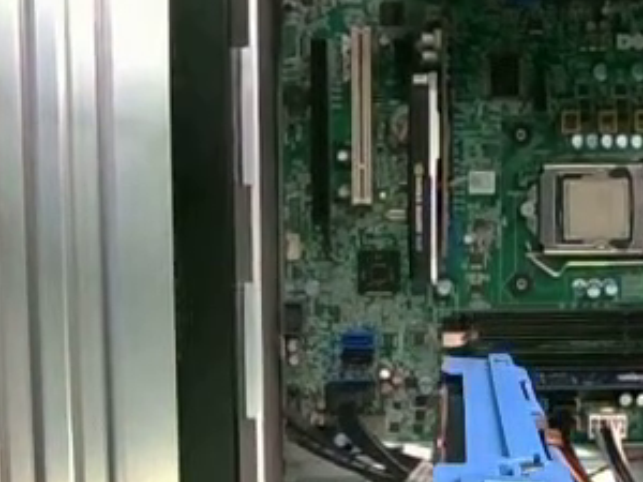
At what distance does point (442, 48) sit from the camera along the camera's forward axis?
1.166 feet

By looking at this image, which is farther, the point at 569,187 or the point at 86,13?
the point at 86,13

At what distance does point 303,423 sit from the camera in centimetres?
40.5

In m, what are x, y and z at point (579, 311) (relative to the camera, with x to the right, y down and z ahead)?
(0.128, 0.035, 0.408)

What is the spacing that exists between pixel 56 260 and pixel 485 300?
0.226 m

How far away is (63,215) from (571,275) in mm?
265

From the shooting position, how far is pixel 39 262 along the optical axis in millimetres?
471

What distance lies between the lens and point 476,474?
0.485 ft

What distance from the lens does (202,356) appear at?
0.279m

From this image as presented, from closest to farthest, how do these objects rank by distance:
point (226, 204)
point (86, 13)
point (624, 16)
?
point (226, 204), point (624, 16), point (86, 13)

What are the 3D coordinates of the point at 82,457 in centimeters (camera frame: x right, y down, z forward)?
(-12.5, 11.5, 47.3)

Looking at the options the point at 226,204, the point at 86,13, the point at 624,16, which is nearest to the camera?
the point at 226,204

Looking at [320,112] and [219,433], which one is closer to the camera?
[219,433]

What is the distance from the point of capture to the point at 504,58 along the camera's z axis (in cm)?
41.1

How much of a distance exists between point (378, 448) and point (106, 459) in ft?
0.567

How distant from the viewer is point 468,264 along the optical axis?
0.420 m

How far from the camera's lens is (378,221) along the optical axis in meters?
0.425

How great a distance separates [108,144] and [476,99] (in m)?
0.193

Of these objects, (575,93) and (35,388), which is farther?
(35,388)

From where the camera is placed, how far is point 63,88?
463 mm

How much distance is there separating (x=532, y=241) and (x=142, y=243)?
203 mm

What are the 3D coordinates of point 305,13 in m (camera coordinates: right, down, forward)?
(-0.007, -0.113, 0.425)

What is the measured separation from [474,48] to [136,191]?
0.625 ft
